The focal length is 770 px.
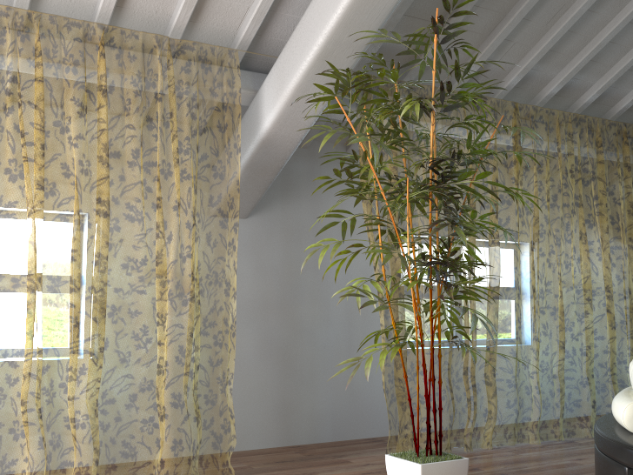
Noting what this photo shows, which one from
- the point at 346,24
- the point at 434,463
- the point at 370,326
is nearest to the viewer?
the point at 434,463

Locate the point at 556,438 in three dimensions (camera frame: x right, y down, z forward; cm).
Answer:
(266, 222, 847)

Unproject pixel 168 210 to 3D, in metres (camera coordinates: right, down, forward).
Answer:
(-2.03, -0.38, 10.66)

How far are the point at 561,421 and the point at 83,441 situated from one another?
720 cm

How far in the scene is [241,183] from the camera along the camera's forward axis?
17.1ft

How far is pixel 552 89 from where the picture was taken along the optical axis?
5914 millimetres

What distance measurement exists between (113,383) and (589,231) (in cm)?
680

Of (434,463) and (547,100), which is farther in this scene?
(547,100)

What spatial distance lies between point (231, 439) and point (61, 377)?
11.8 feet

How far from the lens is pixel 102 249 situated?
1705cm

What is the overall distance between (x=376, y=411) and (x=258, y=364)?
1.09 m

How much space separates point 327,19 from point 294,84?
1.57 feet

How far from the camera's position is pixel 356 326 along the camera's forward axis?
6007mm

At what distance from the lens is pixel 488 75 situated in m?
5.69

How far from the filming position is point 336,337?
591cm

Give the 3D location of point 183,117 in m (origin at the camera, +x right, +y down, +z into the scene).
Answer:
(-1.87, -1.69, 10.88)

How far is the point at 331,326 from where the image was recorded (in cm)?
589

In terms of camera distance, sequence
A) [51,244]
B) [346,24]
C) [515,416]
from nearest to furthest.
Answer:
[346,24], [515,416], [51,244]

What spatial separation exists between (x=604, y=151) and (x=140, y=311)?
667 cm

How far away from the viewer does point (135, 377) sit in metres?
10.4

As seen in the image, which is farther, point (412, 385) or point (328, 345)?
point (412, 385)

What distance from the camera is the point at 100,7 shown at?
14.2 ft

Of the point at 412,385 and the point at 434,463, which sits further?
the point at 412,385
